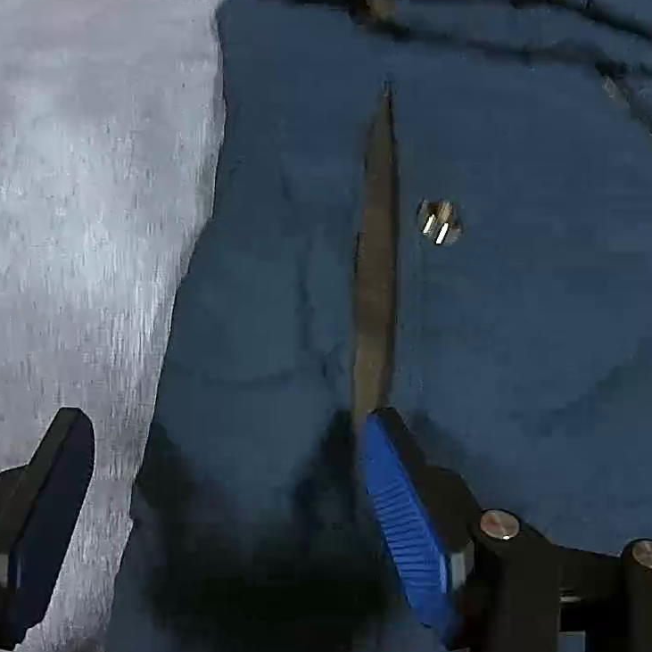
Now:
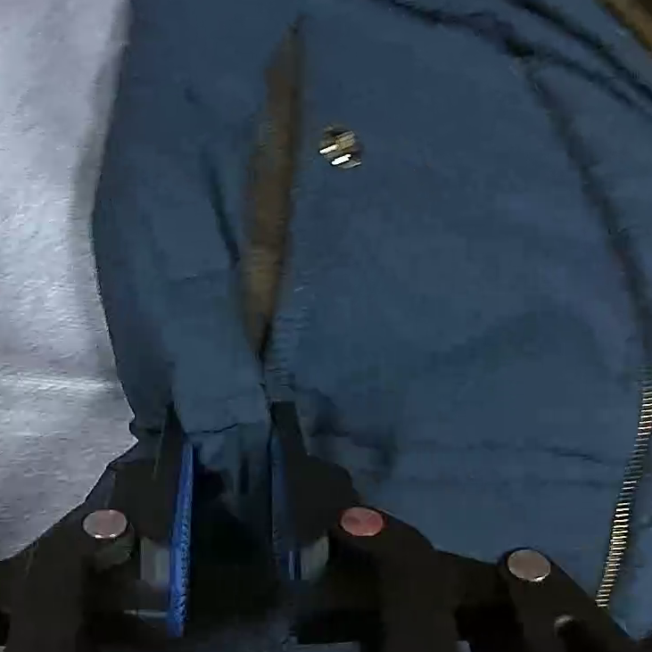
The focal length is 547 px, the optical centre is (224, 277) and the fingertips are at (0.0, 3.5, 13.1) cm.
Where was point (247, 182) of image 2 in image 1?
[352, 268]
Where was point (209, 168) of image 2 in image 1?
[311, 255]
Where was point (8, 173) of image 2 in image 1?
[124, 275]
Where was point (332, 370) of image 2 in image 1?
[449, 445]
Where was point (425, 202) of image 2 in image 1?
[529, 255]
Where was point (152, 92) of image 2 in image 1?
[249, 186]
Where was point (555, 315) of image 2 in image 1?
out of view
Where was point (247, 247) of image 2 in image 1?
[356, 335]
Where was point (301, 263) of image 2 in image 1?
[411, 346]
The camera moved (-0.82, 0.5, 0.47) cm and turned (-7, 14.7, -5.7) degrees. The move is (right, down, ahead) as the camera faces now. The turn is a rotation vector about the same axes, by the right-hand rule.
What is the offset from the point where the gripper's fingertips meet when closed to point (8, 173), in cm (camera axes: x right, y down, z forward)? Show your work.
Match in image 1: (124, 275)
Lens distortion: too large to triangulate
Depth: about 15.0 cm
Right of the camera: about -6.3 cm
Down from the camera: about -3.1 cm
Offset = (right, down, depth) - fingertips = (-6.3, -3.1, 15.0) - (0.0, 3.5, 13.1) = (-6.3, -6.6, 1.9) cm
Would closing now pinch that exact spot? no
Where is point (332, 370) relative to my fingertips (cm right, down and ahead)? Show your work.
Match in image 1: (449, 445)
Lens distortion: too large to triangulate
Depth: about 13.3 cm
Right of the camera = (x - centre x) * depth / focal length = (332 - 224) * 13.3 / 547 = 2.6 cm
Down from the camera = (y - centre y) * depth / focal length = (370 - 277) * 13.3 / 547 = 2.3 cm
Offset = (right, down, depth) - fingertips = (2.6, 2.3, 13.3) - (0.0, 3.5, 13.1) = (2.6, -1.2, 0.2) cm
Would closing now pinch that exact spot? maybe
